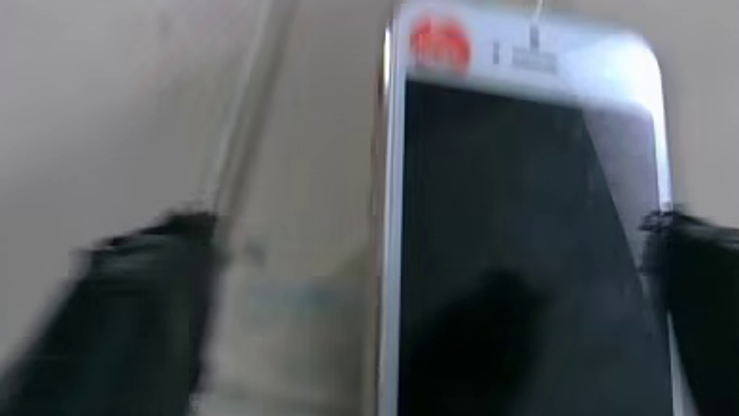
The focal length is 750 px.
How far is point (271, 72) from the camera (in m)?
0.149
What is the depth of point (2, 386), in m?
0.060
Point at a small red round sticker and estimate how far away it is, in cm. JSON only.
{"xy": [439, 42], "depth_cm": 12.2}
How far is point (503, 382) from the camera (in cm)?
10.4
